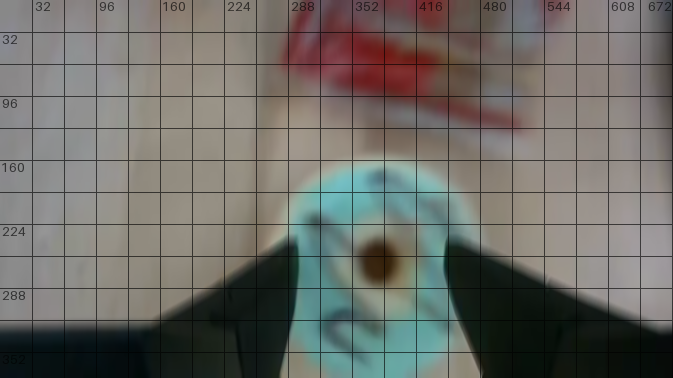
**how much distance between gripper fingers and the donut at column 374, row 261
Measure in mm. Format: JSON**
{"value_mm": 14}

